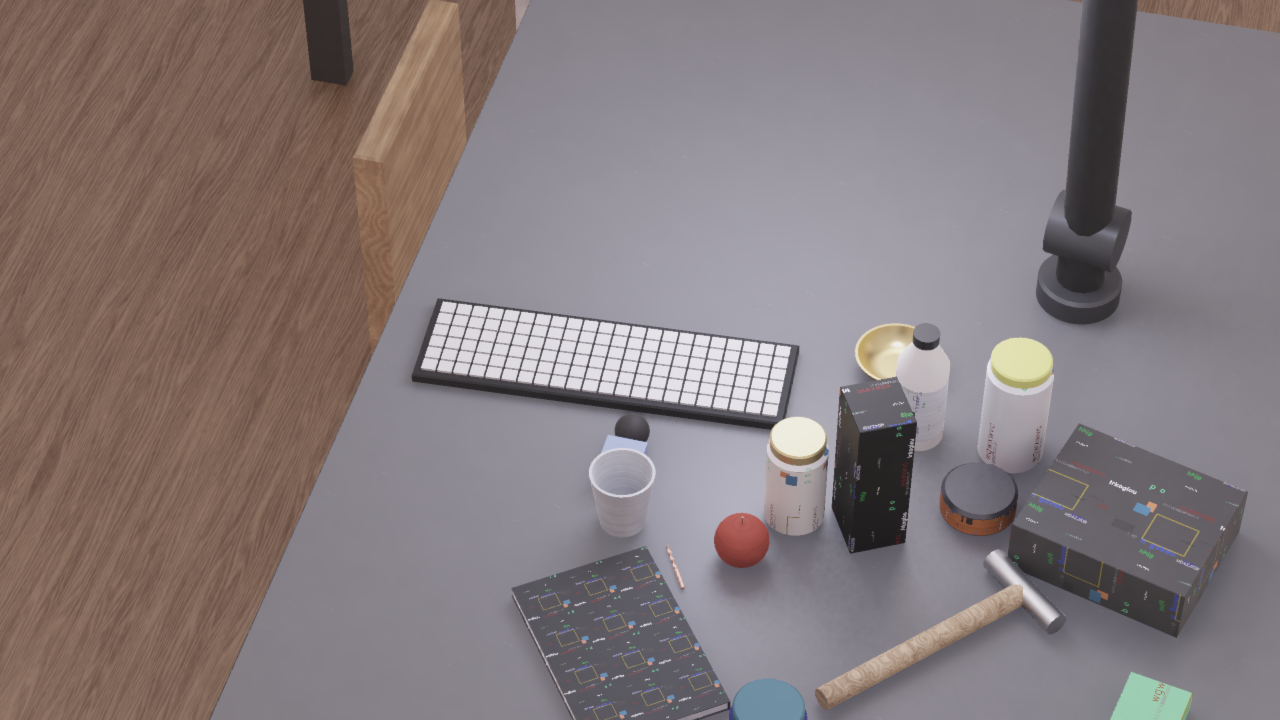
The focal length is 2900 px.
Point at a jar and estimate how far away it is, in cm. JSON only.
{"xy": [796, 476], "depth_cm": 311.3}
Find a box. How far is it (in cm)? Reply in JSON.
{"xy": [1127, 529], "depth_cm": 310.5}
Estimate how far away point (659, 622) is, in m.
3.087
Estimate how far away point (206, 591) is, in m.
4.162
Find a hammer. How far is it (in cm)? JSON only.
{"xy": [950, 630], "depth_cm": 306.6}
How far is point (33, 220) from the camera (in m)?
4.710
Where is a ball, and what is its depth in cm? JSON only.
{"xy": [632, 427], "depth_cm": 325.3}
